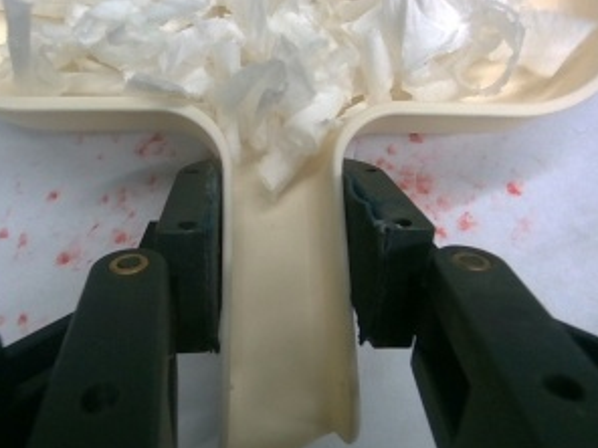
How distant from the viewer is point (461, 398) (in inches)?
2.54

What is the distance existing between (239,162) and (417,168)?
56 millimetres

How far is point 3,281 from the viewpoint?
0.106 m

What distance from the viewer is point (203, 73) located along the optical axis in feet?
0.308

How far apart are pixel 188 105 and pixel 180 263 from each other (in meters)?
0.037

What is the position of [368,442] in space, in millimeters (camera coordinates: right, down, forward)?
(18, 59, 119)

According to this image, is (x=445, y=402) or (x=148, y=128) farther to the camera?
(x=148, y=128)

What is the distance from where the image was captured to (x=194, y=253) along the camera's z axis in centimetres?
7.0

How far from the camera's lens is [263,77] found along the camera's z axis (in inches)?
3.60

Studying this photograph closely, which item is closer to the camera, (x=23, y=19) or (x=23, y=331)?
(x=23, y=19)

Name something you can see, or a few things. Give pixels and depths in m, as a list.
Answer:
- paper shreds (271, 51): 0.095 m

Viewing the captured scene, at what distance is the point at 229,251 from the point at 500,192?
3.32 inches

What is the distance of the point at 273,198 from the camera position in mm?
101

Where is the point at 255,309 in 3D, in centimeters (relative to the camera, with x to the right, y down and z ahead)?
(-1.0, 1.9, 9.8)

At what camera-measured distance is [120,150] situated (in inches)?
4.45

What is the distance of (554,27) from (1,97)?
0.123 metres

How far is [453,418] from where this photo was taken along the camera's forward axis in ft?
0.217

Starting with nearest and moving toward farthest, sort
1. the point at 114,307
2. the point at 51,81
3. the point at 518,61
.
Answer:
the point at 114,307, the point at 51,81, the point at 518,61
